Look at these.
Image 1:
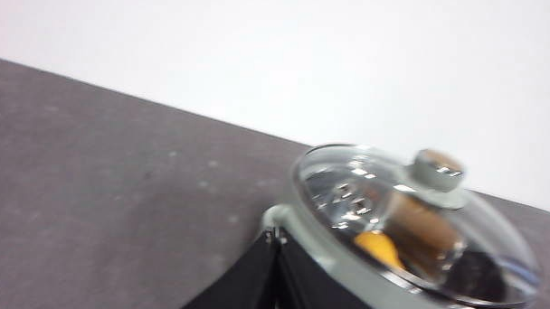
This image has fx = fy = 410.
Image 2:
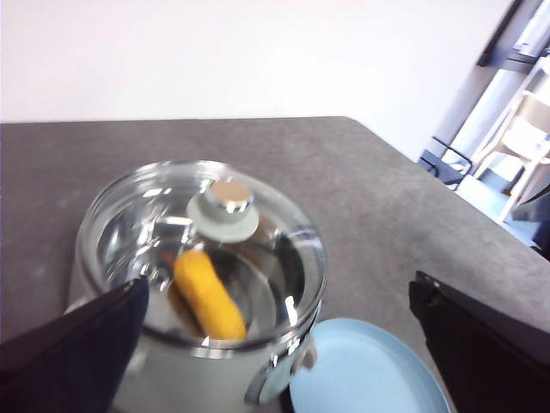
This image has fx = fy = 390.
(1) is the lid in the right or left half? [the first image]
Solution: right
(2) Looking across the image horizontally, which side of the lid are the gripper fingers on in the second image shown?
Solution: right
